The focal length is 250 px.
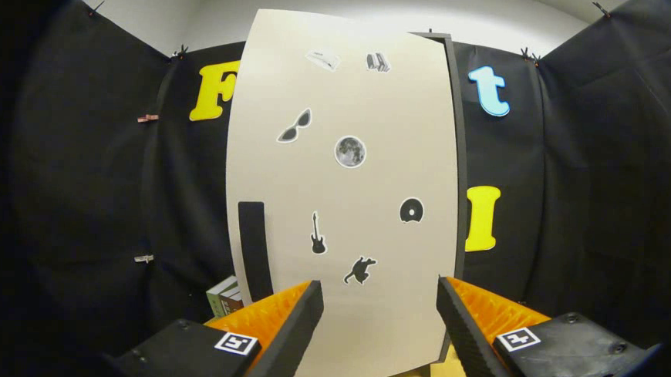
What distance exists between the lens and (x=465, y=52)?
0.90 m

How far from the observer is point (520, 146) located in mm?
896

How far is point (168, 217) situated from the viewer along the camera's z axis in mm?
925

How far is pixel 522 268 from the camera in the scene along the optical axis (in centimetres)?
90.1

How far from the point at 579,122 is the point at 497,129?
427mm

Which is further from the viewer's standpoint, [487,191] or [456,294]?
[487,191]

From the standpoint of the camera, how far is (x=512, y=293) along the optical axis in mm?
906

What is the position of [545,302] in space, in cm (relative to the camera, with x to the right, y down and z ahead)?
(97.5, 67.7, 78.4)

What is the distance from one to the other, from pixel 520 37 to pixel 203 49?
174.6 centimetres

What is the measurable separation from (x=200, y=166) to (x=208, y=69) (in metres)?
0.53

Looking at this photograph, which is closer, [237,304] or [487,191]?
[237,304]

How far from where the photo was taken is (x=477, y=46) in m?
0.90

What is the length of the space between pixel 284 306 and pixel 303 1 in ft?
4.94

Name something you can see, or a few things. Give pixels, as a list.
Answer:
- round dark disc [411, 209]

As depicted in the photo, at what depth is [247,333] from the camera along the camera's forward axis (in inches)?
3.53

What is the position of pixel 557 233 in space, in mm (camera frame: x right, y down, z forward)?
(994, 265, 810)

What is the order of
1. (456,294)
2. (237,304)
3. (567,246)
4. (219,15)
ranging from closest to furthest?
(456,294) < (237,304) < (567,246) < (219,15)

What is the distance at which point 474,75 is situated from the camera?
0.89 metres
